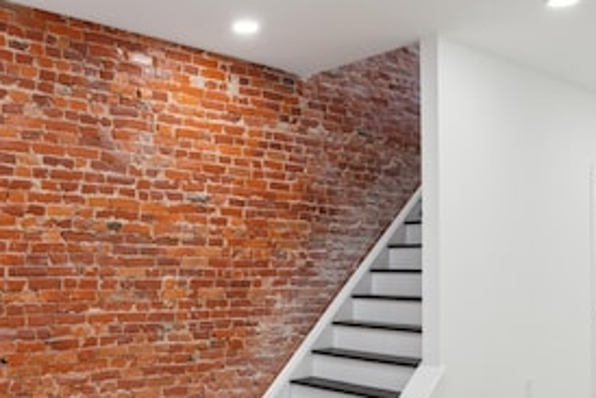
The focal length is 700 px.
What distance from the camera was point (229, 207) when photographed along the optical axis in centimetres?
485

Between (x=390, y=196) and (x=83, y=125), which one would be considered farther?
(x=390, y=196)

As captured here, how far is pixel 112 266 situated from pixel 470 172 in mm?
2397

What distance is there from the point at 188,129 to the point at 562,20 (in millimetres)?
2314

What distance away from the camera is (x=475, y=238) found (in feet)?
15.7

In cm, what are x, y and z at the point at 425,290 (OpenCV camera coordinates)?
(78, 59, 455)

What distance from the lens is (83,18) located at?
4.13 metres

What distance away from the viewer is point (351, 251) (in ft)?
18.9

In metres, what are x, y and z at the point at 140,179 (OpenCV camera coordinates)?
(-1.00, -0.12, 4.34)

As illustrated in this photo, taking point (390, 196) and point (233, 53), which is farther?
point (390, 196)

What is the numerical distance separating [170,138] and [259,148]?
2.56 ft

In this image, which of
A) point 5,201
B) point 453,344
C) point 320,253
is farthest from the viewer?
point 320,253

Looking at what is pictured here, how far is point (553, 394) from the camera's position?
532 cm

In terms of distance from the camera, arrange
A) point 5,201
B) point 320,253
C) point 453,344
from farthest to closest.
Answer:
1. point 320,253
2. point 453,344
3. point 5,201

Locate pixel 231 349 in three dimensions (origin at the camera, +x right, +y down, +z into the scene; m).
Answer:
(-0.47, 1.06, 4.81)

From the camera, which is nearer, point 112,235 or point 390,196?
point 112,235

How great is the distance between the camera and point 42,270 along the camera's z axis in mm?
3788

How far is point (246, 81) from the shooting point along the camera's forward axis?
5057 millimetres

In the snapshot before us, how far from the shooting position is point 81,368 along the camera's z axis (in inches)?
154

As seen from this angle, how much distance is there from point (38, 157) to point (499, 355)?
3.25 metres

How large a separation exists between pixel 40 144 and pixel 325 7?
1.79 m

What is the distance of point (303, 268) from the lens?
17.6ft

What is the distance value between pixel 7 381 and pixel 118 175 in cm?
141
